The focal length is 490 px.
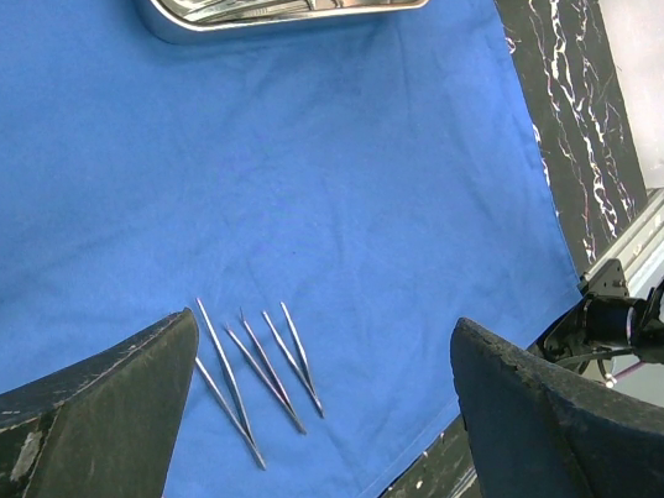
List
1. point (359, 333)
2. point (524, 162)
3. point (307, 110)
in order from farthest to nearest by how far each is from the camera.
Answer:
point (524, 162) → point (359, 333) → point (307, 110)

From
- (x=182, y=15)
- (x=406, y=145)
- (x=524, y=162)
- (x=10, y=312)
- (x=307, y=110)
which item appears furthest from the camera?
(x=524, y=162)

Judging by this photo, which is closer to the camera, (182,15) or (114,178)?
(114,178)

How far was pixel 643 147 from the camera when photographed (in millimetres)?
727

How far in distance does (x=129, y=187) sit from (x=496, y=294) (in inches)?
14.43

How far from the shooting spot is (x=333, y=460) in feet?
1.27

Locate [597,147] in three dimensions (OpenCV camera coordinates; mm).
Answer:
(346, -132, 635)

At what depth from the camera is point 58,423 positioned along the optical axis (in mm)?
73

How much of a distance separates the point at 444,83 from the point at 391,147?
0.10 meters

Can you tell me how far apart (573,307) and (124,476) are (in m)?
0.59

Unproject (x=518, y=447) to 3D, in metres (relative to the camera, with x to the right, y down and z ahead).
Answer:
(0.037, 0.039, 0.094)

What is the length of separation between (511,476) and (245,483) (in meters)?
0.29

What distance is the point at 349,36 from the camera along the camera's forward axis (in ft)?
1.32

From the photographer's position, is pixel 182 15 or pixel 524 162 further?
pixel 524 162

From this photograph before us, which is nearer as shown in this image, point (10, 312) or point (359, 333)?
point (10, 312)

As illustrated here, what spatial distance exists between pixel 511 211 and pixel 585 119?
208 millimetres

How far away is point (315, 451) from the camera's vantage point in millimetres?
379

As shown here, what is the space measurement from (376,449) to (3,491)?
39.0 cm

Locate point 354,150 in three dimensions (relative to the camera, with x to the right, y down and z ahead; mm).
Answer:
(18, -81, 404)

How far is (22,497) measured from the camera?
65 millimetres

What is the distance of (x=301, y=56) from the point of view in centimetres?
37.7

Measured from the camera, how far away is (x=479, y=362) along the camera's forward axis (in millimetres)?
119

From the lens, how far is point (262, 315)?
13.95 inches
